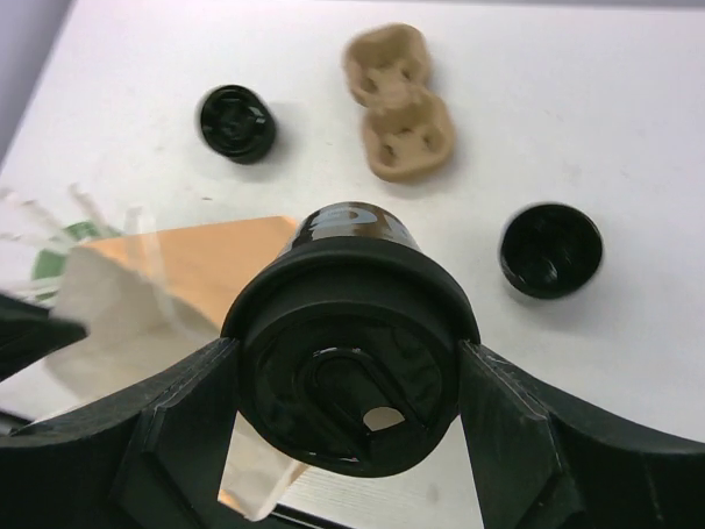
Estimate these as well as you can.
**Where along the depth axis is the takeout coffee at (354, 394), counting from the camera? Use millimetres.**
146mm

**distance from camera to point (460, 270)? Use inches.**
21.6in

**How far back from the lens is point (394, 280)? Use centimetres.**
13.7cm

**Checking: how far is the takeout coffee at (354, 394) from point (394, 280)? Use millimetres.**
40mm

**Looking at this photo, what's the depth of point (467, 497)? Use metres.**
0.481m

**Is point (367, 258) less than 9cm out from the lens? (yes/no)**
no

